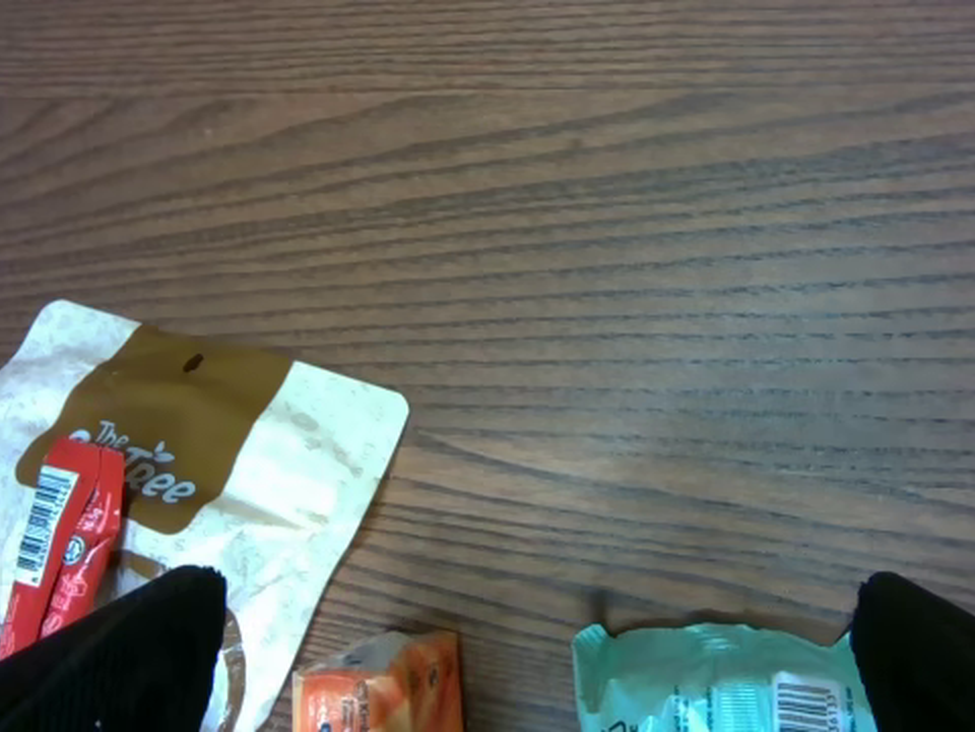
> Which has fewer pixel columns between it and the image's right edge: the barcode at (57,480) or the teal packet at (707,678)?
the teal packet
> To slide the teal packet at (707,678) until it touches the barcode, which way, right or left, must the teal packet at (707,678) be pushed as seen in the image?
left
